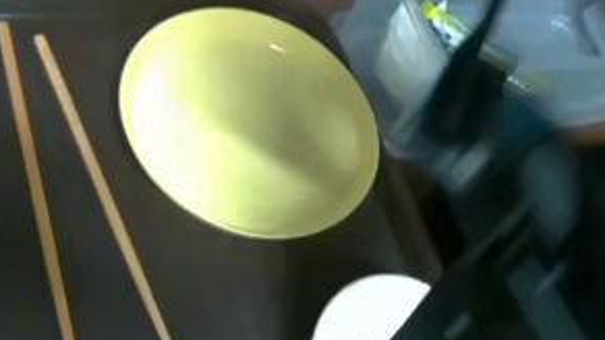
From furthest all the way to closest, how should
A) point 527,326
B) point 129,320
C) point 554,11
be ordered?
point 554,11 → point 129,320 → point 527,326

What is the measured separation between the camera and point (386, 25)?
51.0 centimetres

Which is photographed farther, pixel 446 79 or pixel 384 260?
pixel 384 260

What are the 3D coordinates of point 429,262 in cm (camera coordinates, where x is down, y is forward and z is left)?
(6.8, 48.6, -9.3)

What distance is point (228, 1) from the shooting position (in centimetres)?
54.0

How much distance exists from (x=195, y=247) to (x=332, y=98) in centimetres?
16.5

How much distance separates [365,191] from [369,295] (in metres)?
0.091

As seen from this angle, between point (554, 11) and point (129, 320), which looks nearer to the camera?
point (129, 320)

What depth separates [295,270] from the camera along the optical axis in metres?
0.443

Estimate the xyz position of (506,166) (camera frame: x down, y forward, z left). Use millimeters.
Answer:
(-1, 243, -74)

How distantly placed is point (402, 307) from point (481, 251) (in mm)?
181

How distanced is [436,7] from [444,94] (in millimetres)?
353

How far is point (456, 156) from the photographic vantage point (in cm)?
24.9

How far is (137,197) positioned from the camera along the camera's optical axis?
42.7cm

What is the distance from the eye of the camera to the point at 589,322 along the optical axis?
0.223 m

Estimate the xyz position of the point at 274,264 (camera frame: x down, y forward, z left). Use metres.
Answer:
(0.062, 0.439, 0.018)

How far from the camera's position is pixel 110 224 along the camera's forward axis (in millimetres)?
412

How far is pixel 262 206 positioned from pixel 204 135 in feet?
0.206

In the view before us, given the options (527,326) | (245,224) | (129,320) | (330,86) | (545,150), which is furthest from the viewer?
(330,86)

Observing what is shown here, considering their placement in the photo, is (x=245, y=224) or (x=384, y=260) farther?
(x=384, y=260)

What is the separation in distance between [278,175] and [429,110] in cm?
23.2

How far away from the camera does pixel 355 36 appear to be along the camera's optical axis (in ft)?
1.802

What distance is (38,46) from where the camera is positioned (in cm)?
45.6
